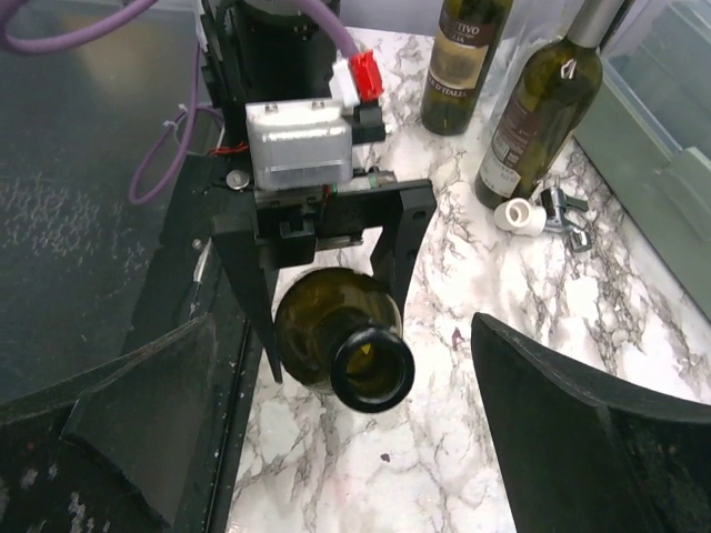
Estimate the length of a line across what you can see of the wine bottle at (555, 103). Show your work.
Physical size ≈ 7.1 cm
Edges: (517, 84), (582, 117)
Size in the image = √((582 − 517)² + (117 − 84)²) = 73 px
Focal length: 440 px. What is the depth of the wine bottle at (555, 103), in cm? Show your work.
Distance = focal length × physical size / size in the image = 440 × 7.1 / 73 = 42.8 cm
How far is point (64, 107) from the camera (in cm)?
61.1
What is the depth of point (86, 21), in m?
0.70
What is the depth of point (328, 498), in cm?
40.6
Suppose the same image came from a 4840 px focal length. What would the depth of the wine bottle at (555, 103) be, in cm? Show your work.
Distance = focal length × physical size / size in the image = 4840 × 7.1 / 73 = 470.7 cm
